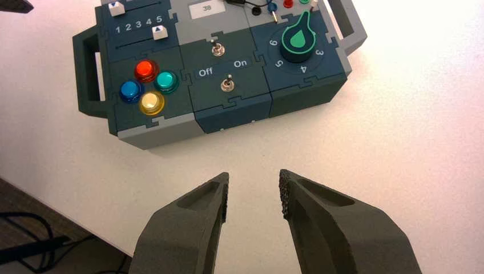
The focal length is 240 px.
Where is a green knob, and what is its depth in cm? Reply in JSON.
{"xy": [298, 41], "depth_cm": 29.8}
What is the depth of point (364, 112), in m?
0.382
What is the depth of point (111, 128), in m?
0.307
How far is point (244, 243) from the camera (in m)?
0.348
